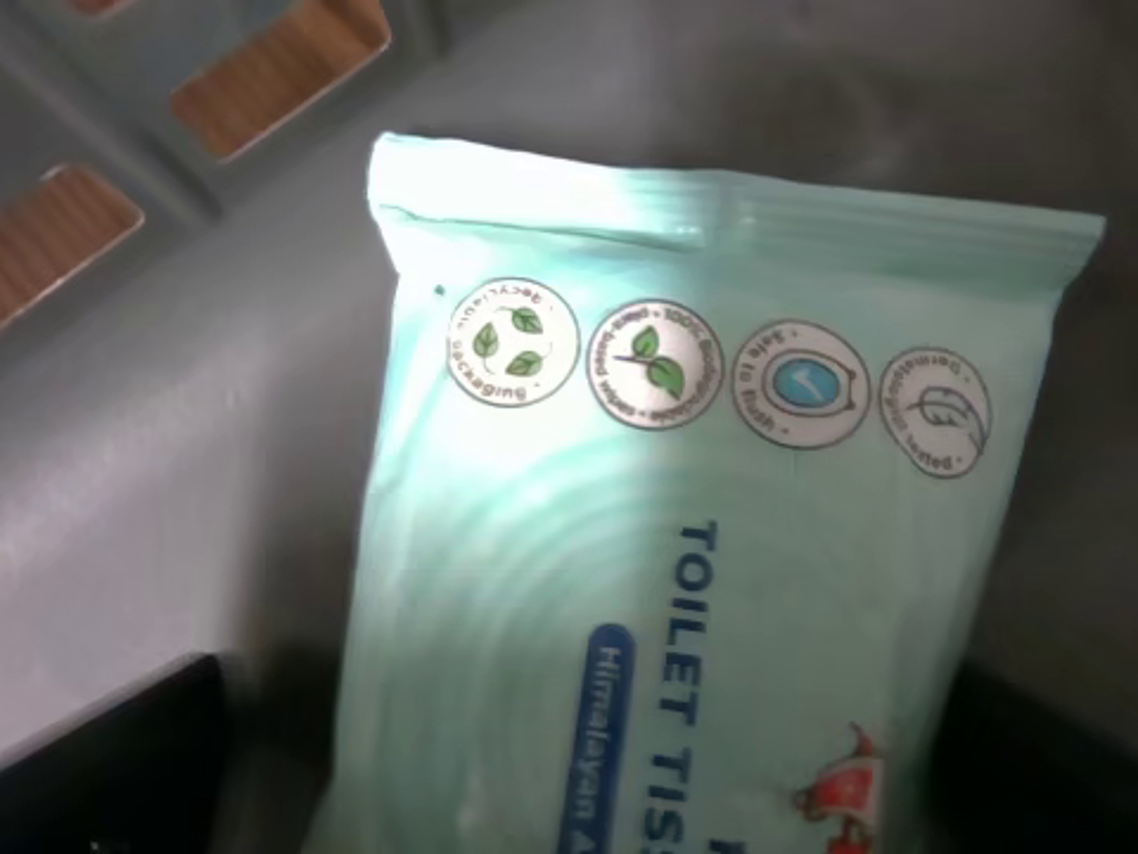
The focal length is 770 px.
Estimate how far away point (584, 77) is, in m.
0.111
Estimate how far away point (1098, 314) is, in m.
0.107
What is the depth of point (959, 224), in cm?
10.3
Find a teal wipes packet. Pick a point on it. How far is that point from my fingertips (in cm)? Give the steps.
Where the fingertips would meet: pixel (566, 700), depth ~ 9.5 cm
Teal wipes packet: pixel (714, 378), depth ~ 9.6 cm
Ahead = object depth - fingertip depth = 9.6 - 9.5 = 0.1 cm
Right of the fingertips ~ 1.8 cm
Down from the fingertips ~ -4.0 cm
Straight-line distance = sqrt(ahead**2 + right**2 + down**2) = sqrt(0.1**2 + 1.8**2 + (-4.0)**2) = 4.4 cm
